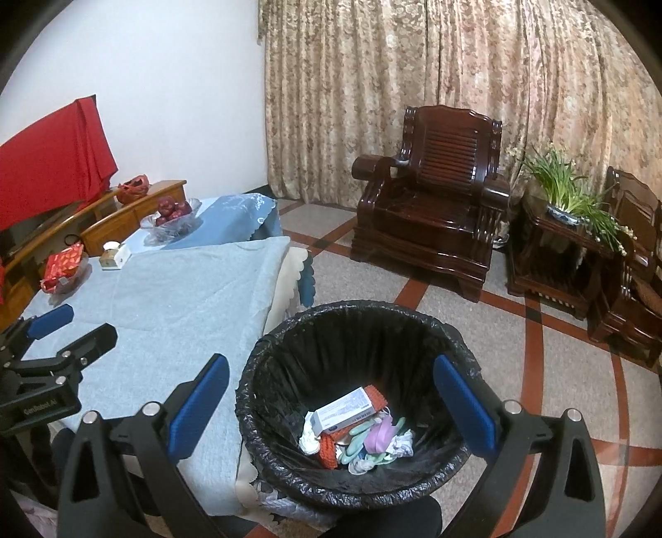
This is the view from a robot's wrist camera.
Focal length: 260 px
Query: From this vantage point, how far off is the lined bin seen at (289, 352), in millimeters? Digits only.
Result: 412
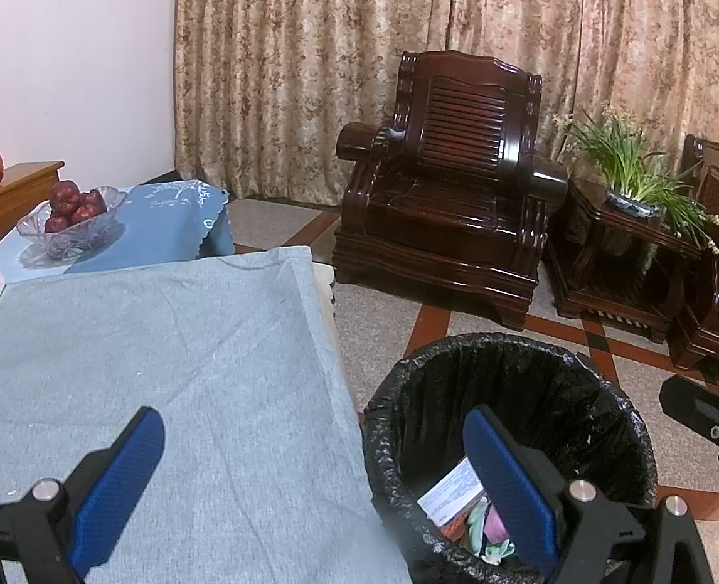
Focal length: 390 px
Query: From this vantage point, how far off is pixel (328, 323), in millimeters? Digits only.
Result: 514
